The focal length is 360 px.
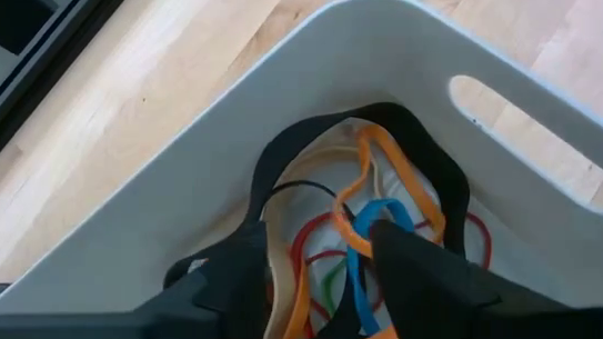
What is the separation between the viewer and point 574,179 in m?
0.156

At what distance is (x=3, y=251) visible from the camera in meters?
0.208

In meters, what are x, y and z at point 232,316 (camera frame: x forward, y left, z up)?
(0.064, 0.012, -0.026)

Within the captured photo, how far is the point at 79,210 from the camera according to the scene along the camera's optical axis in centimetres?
20.6

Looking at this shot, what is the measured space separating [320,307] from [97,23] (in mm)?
240

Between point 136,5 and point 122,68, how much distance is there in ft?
0.170

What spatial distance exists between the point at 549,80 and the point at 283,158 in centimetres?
13.0

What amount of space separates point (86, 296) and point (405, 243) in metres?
0.118

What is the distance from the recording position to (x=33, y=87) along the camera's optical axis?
0.773 ft

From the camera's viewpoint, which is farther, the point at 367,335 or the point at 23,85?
the point at 23,85

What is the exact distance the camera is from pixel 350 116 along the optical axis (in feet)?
0.493

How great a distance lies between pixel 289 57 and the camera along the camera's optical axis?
116 millimetres

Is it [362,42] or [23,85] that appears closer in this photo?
[362,42]

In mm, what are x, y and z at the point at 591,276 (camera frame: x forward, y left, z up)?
(128, -100, -37)

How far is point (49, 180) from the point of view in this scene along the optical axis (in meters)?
0.217

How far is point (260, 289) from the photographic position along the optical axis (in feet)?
0.291

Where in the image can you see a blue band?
[361, 222]

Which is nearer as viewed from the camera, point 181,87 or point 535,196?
point 535,196
